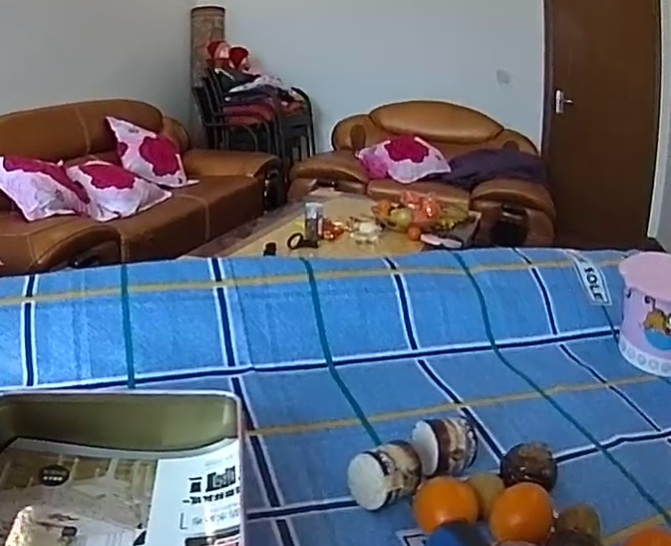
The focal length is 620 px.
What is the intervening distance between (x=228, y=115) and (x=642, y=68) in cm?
300.0

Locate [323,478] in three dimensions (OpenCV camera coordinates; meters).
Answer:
(-0.004, 0.120, 0.348)

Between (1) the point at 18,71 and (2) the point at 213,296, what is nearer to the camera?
(2) the point at 213,296

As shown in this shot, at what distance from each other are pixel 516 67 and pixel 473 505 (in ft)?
14.003

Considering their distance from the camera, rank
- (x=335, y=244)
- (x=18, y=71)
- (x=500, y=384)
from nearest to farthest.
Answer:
1. (x=500, y=384)
2. (x=335, y=244)
3. (x=18, y=71)

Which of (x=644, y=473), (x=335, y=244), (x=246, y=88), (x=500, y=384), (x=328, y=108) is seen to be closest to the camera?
(x=644, y=473)

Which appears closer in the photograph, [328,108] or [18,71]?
[18,71]

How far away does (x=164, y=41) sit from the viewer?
4.015 meters

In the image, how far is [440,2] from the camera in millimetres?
4050

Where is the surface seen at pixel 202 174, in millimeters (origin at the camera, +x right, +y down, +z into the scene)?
(-743, -574, 3424)

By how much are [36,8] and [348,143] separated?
82.72 inches

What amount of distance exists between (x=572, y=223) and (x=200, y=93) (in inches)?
109.77

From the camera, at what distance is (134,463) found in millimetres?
337

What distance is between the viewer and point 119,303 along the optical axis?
457mm

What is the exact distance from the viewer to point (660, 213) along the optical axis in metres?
4.070

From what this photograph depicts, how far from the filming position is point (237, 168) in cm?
352.8

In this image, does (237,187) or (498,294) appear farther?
(237,187)

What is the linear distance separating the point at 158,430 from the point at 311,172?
328.3 cm

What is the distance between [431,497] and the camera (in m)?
0.301

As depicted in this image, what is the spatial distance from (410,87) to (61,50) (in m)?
2.376

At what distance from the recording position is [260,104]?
397.3 centimetres

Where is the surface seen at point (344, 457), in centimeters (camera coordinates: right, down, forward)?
(0.8, 11.3, 36.9)

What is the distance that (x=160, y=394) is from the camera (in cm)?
33.6
